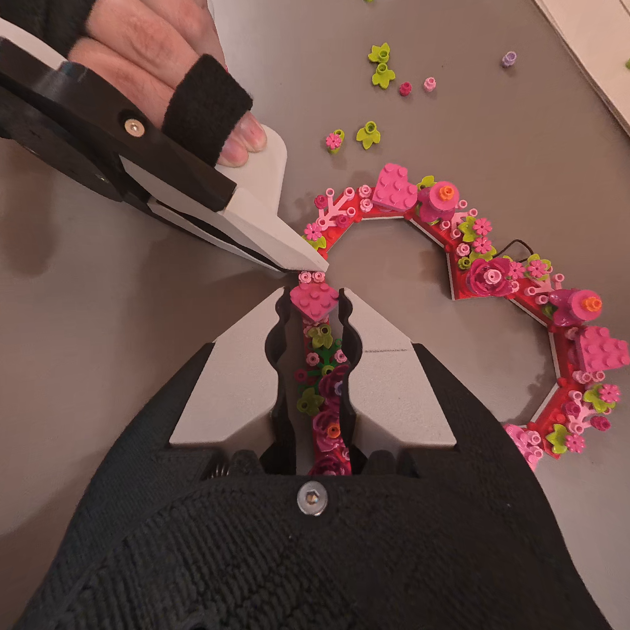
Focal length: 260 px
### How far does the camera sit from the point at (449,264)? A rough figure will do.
Looks like 0.16 m.

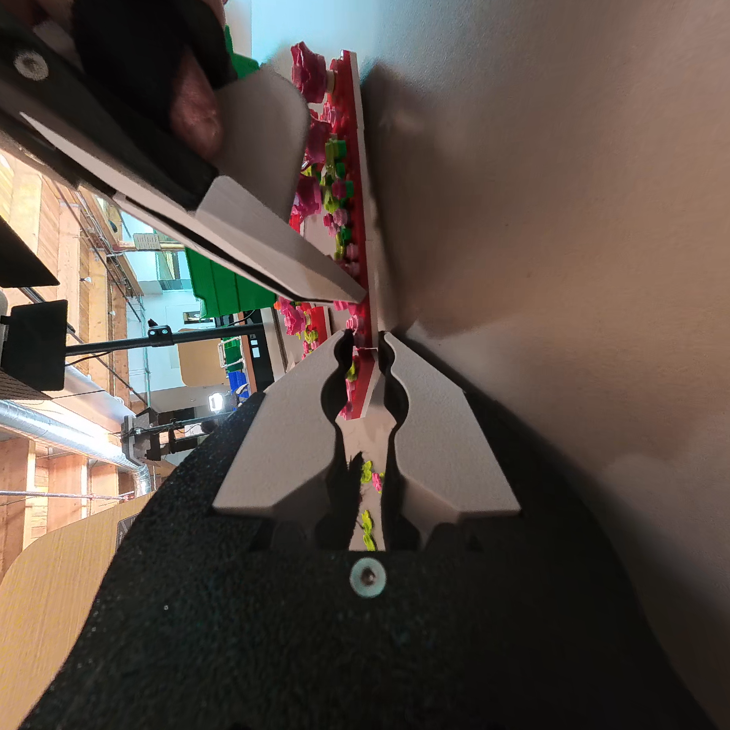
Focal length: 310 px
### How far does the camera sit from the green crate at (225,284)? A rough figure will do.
Looks like 0.40 m.

